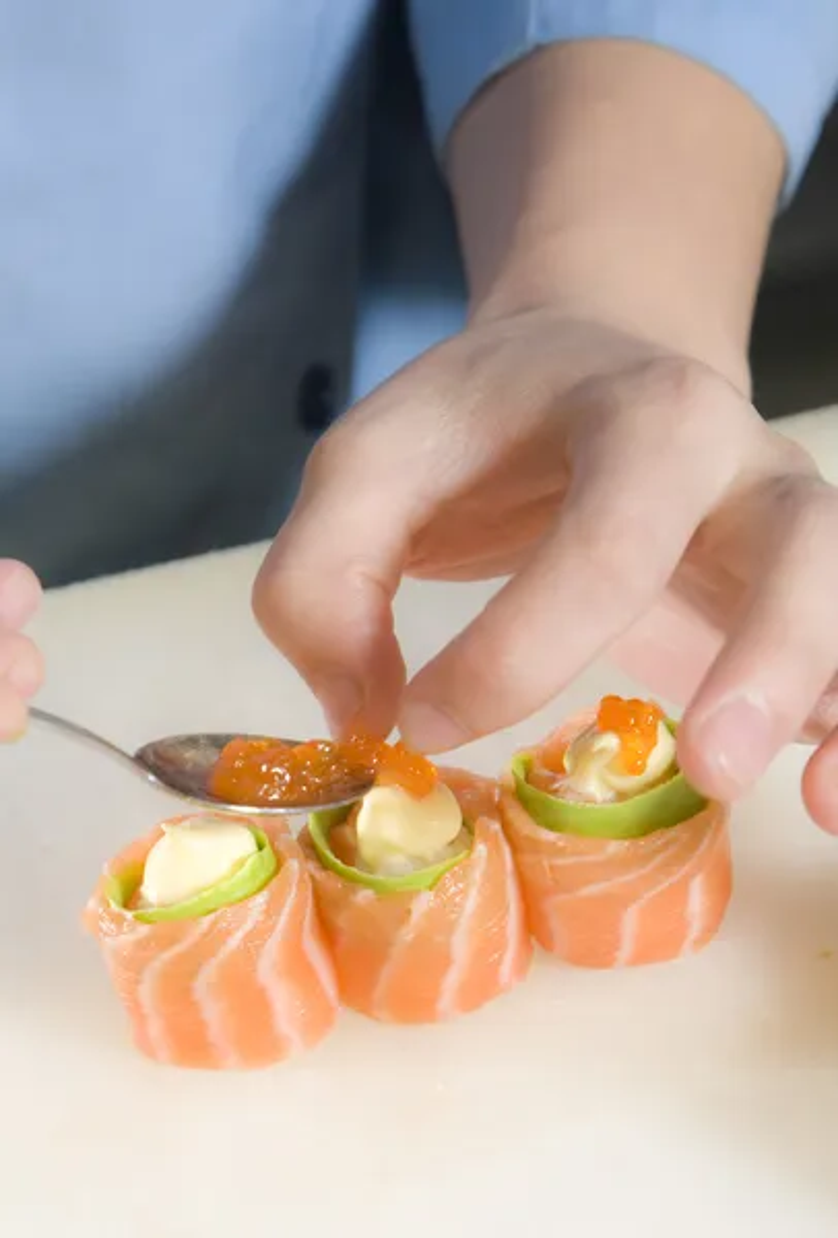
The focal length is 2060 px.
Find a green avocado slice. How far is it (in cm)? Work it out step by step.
Location: (609, 816)
Endpoints: (519, 801), (704, 807)
Size in the image = √((704 - 519)² + (807 - 801)²) = 185 px
True size ≈ 3.3 cm
Distance = focal length × true size / size in the image = 2060 × 3.3 / 185 = 36.7 cm
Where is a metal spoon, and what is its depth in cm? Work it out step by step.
Location: (190, 768)
Endpoints: (29, 714), (360, 797)
Size in the image = √((360 - 29)² + (797 - 714)²) = 341 px
True size ≈ 6.3 cm
Distance = focal length × true size / size in the image = 2060 × 6.3 / 341 = 38.1 cm
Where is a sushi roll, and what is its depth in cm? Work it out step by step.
Location: (616, 840)
Endpoints: (578, 717), (653, 962)
Size in the image = √((653 - 578)² + (962 - 717)²) = 256 px
True size ≈ 4.6 cm
Distance = focal length × true size / size in the image = 2060 × 4.6 / 256 = 37.0 cm
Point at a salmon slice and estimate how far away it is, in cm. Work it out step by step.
Location: (221, 970)
Endpoints: (104, 956), (335, 983)
Size in the image = √((335 - 104)² + (983 - 956)²) = 233 px
True size ≈ 4.0 cm
Distance = focal length × true size / size in the image = 2060 × 4.0 / 233 = 35.4 cm
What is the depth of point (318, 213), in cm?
46.9
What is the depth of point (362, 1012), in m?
0.371
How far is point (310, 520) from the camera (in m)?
0.331
